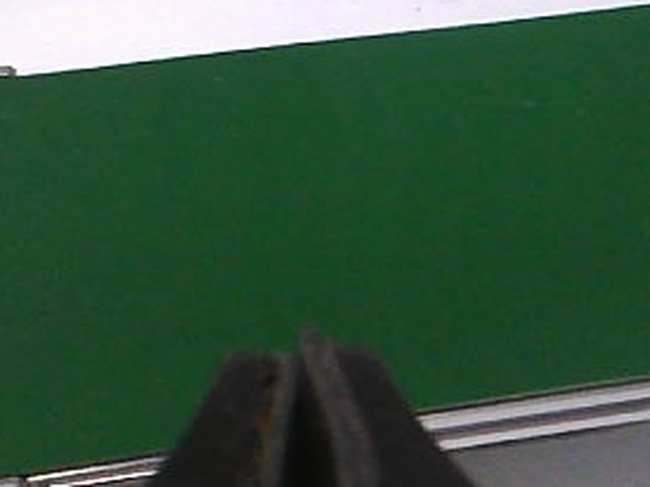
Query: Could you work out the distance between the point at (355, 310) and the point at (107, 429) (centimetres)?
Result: About 7.7 centimetres.
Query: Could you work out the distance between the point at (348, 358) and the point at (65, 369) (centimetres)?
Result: About 22.1 centimetres.
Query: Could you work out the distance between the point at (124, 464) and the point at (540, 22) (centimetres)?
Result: About 21.8 centimetres.
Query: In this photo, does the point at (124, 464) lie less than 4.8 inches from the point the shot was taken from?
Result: Nope.
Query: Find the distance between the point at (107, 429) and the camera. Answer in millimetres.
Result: About 309 millimetres.
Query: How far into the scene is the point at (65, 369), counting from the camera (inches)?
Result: About 12.6 inches.
